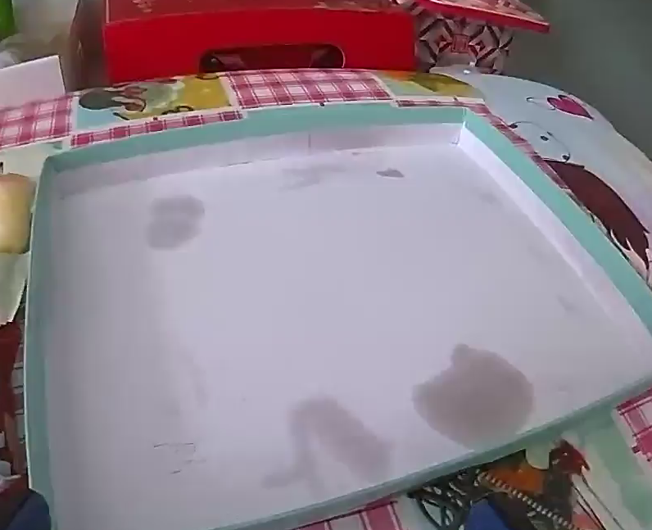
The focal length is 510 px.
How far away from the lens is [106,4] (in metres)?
0.470

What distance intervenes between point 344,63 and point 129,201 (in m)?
0.326

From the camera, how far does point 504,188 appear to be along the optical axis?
12.92 inches

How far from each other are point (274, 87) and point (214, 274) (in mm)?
206

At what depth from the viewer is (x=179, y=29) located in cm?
44.0

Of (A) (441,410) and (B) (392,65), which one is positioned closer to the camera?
(A) (441,410)

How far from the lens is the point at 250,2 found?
0.480 metres

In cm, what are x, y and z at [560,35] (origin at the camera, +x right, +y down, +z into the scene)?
(47.6, -46.9, 85.9)

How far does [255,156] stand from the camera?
0.314m

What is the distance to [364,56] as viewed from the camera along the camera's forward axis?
0.519 meters

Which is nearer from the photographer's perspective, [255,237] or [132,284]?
[132,284]

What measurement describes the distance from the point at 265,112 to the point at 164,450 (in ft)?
0.848

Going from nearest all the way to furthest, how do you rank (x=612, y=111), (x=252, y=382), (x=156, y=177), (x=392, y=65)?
(x=252, y=382)
(x=156, y=177)
(x=392, y=65)
(x=612, y=111)

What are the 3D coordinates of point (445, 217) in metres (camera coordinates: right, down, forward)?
(0.072, -0.030, 0.297)

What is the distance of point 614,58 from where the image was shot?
933 millimetres

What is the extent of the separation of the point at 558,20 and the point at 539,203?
76.5cm

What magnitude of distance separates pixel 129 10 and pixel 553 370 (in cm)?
49.3

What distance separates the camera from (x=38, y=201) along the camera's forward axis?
0.759 feet

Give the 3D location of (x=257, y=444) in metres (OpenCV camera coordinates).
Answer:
(-0.025, 0.068, 0.181)

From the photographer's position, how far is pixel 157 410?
185 millimetres

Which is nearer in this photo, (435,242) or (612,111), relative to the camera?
(435,242)

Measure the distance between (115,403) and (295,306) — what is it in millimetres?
92

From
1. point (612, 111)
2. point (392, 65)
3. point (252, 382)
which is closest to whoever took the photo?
point (252, 382)
